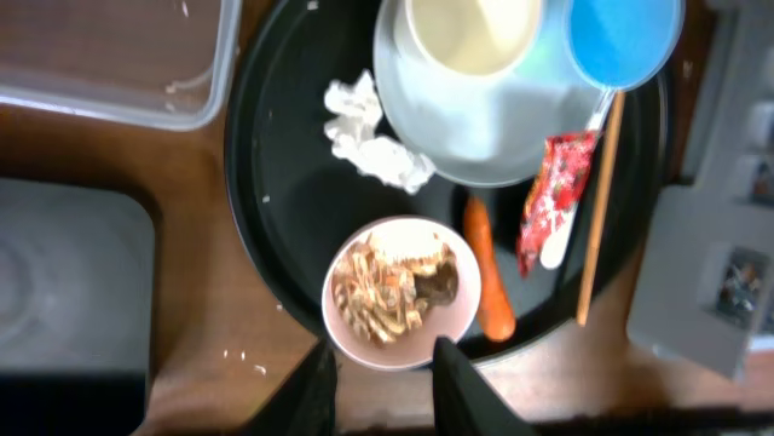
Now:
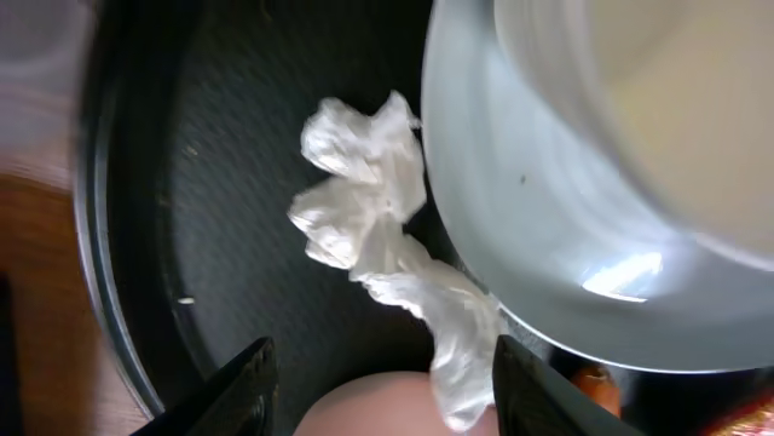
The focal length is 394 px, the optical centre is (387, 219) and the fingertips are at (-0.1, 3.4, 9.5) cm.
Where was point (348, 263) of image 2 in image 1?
[353, 148]
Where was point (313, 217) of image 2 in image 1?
[336, 131]
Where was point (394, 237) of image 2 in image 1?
[371, 136]
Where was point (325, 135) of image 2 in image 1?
[334, 96]
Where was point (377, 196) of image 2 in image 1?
[360, 121]
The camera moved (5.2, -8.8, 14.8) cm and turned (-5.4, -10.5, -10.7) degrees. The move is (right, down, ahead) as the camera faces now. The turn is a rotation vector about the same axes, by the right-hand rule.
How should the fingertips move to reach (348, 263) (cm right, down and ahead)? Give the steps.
In image 1: (353, 148)
Lens distortion: small
Corrected for the turn = (353, 148) rotated by (5.4, 10.5, 10.7) degrees = (443, 110)
Shift in y = 110 - 263 = -153 px
Pixels from centre = 110 - 219 = -109 px
Depth = (focal length × move down - pixels from centre × move ahead) / shift = (394 × (-8.8) - (-109) × 14.8) / (-153) = (-3467.2 - (-1613.2)) / (-153) = -1854 / (-153) = 12.1 cm
Right of the camera = (x - centre x) × depth / focal length = (348 - 387) × 12.1 / 394 = -1.2 cm
Down from the camera = (y - centre y) × depth / focal length = (263 - 219) × 12.1 / 394 = 1.4 cm
Offset = (right, down, depth) - fingertips = (-1.2, 1.4, 12.1) - (-0.1, 3.4, 9.5) = (-1.1, -2.0, 2.6) cm
Between the fingers? no
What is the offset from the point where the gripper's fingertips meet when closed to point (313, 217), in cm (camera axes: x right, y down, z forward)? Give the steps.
In image 1: (336, 131)
Lens distortion: small
Corrected for the turn = (336, 131) rotated by (5.4, 10.5, 10.7) degrees = (429, 90)
Shift in y = 90 - 217 = -127 px
Pixels from centre = 90 - 219 = -129 px
Depth = (focal length × move down - pixels from centre × move ahead) / shift = (394 × (-8.8) - (-129) × 14.8) / (-127) = (-3467.2 - (-1909.2)) / (-127) = -1558 / (-127) = 12.3 cm
Right of the camera = (x - centre x) × depth / focal length = (313 - 387) × 12.3 / 394 = -2.3 cm
Down from the camera = (y - centre y) × depth / focal length = (217 - 219) × 12.3 / 394 = -0.1 cm
Offset = (right, down, depth) - fingertips = (-2.3, -0.1, 12.3) - (-0.1, 3.4, 9.5) = (-2.2, -3.5, 2.8) cm
Between the fingers? no
